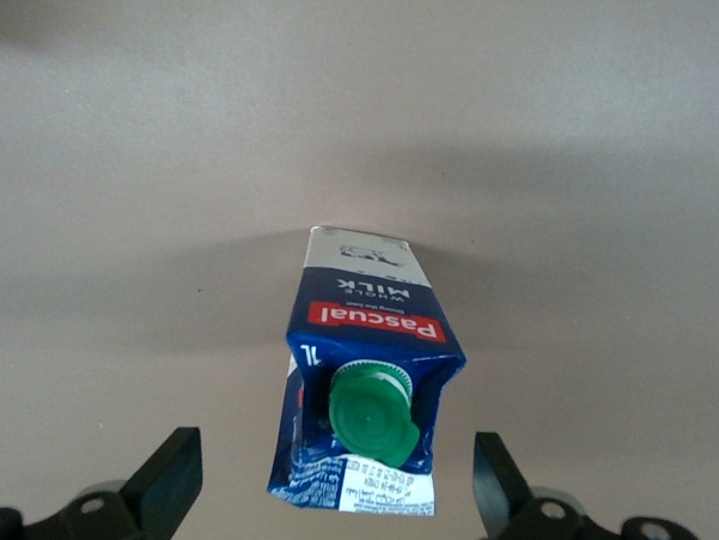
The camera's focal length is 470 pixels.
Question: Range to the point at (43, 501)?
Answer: approximately 16.4 in

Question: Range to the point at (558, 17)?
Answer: approximately 12.5 in

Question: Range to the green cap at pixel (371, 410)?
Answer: approximately 6.5 in

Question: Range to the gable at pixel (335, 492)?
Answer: approximately 7.0 in

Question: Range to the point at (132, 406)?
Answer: approximately 15.4 in

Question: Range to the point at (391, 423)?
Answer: approximately 6.4 in

